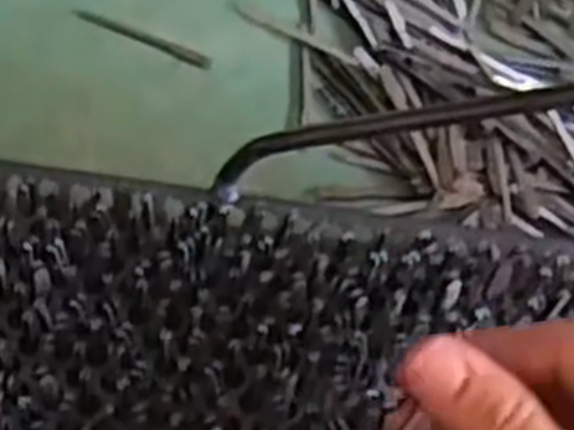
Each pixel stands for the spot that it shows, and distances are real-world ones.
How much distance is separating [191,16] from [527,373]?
28.1 cm

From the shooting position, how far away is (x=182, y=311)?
14.46 inches

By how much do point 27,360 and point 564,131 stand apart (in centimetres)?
26.8

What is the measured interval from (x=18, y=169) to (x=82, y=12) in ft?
0.455

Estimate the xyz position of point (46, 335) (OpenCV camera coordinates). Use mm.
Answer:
(-79, 40, 358)

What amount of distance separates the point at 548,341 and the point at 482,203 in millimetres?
205

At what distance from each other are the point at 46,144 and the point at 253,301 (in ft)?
0.490

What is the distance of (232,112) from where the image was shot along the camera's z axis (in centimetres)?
50.3

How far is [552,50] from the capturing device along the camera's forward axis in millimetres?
538

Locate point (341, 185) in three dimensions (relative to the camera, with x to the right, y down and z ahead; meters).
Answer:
(0.024, -0.013, 0.493)

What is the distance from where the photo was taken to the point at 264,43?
20.43 inches

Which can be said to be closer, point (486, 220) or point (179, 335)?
point (179, 335)

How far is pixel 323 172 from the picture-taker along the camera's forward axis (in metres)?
0.493

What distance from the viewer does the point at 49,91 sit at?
49.0cm

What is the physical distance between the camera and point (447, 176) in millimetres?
487

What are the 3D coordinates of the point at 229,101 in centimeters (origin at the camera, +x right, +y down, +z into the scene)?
(-2.6, -5.2, 50.5)

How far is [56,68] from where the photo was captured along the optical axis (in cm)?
49.6

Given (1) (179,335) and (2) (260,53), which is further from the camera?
(2) (260,53)

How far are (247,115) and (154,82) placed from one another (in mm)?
46

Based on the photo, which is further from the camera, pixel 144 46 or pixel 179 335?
pixel 144 46

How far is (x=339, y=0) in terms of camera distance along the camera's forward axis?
0.531 metres
